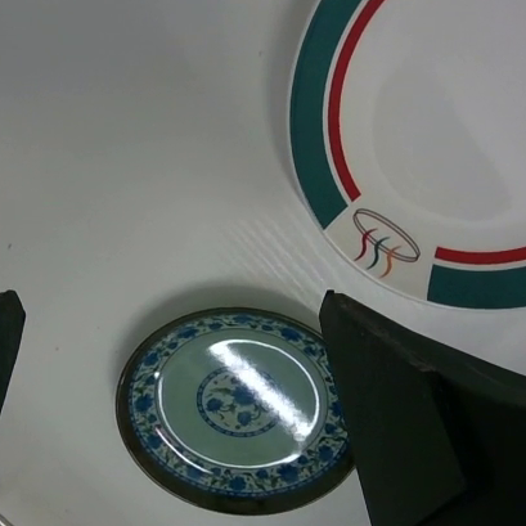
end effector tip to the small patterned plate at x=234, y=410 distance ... 19.1cm
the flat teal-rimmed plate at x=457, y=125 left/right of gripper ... Right
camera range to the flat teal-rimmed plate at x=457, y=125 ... 24.1cm
